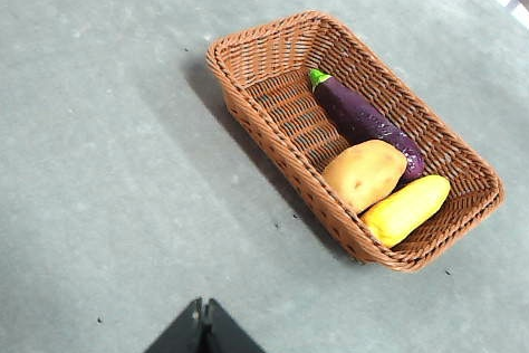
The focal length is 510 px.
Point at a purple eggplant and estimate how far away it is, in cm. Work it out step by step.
Location: (357, 120)
Endpoints: (349, 142), (377, 110)
Span in pixels = √((377 - 349)² + (142 - 110)²) = 43 px
Actual span ≈ 4.3 cm
Distance = focal length · actual span / span in pixels = 510 · 4.3 / 43 = 51.0 cm
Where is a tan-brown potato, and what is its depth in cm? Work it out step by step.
Location: (367, 170)
Endpoints: (346, 150), (388, 193)
Span in pixels = √((388 - 346)² + (193 - 150)²) = 60 px
Actual span ≈ 5.6 cm
Distance = focal length · actual span / span in pixels = 510 · 5.6 / 60 = 47.6 cm
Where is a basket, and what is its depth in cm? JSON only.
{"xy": [260, 64], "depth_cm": 56.6}
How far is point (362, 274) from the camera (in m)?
0.485
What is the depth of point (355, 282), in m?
0.478
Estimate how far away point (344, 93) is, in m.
0.558
